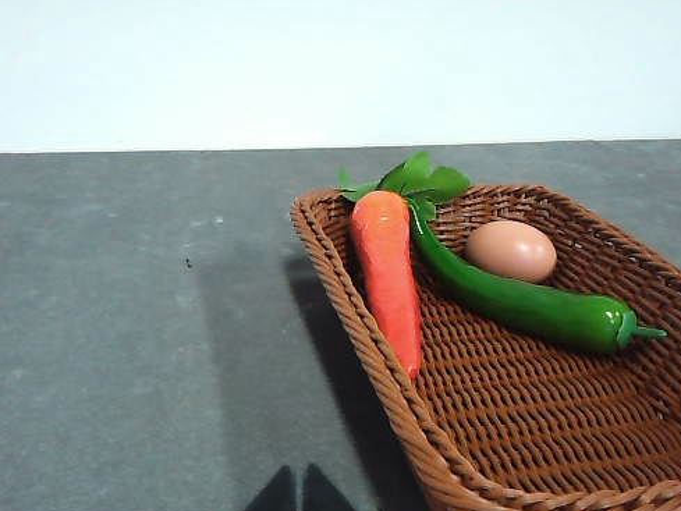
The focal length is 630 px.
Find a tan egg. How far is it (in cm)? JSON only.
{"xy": [511, 249], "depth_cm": 41.2}
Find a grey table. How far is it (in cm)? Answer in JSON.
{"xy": [41, 387], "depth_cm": 34.2}
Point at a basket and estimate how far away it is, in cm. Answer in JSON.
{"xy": [541, 415], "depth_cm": 31.9}
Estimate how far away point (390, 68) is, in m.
0.707
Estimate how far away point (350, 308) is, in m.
0.299
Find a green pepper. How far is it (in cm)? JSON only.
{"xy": [520, 304], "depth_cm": 37.1}
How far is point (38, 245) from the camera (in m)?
0.491
